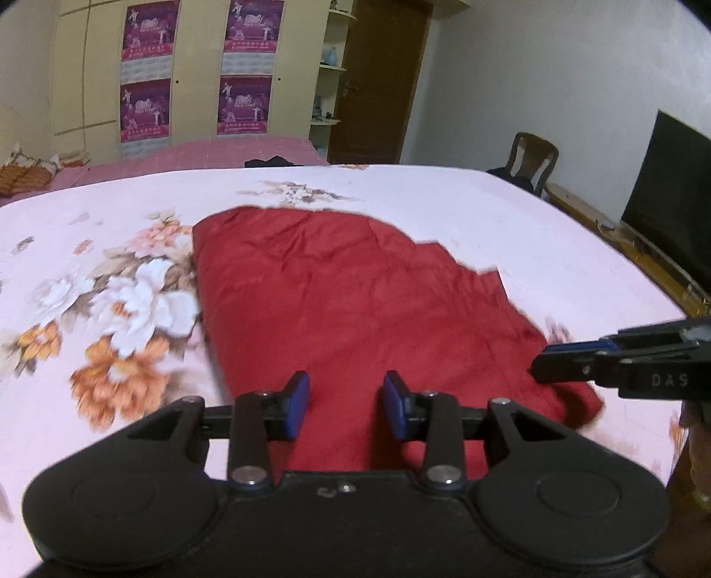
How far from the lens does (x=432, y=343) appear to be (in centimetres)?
17.7

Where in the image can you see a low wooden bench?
(622, 240)

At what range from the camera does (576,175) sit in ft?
5.55

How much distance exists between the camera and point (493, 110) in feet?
7.17

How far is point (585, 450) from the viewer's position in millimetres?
59

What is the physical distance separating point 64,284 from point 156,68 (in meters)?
2.26

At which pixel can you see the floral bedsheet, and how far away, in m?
[511, 214], 0.654 m

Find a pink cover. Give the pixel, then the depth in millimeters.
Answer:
(200, 154), 1504 millimeters

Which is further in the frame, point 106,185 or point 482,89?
point 482,89

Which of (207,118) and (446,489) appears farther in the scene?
(207,118)

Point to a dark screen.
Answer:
(667,200)

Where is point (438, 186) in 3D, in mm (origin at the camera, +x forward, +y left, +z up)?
(684, -199, 255)

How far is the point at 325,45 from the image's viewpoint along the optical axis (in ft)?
7.33

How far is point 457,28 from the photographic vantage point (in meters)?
2.17

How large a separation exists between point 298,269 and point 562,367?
7.52 inches

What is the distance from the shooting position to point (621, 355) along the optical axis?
0.15 meters

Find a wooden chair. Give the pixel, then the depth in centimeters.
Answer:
(533, 160), 193.2 centimeters

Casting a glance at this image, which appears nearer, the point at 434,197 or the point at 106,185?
the point at 106,185

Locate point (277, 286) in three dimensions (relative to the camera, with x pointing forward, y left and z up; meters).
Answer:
(0.208, 0.045, 0.010)

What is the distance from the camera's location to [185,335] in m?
0.26

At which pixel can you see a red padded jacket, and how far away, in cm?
(356, 294), 20.2 cm

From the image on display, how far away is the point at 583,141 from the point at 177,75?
9.042 feet

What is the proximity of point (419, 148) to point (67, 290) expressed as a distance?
3502 mm
